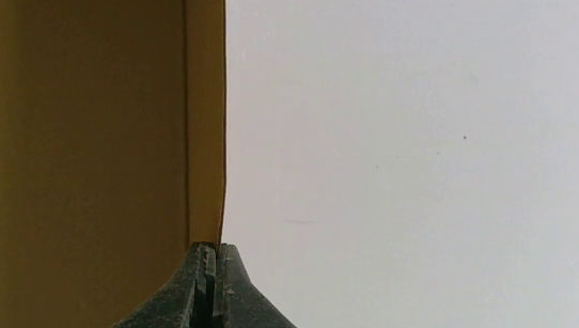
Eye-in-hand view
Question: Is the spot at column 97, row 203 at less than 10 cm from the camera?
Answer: No.

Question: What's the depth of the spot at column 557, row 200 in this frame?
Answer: 49.3 cm.

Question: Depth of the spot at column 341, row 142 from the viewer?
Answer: 48.8 cm.

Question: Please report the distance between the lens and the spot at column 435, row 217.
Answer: 49.0 cm.

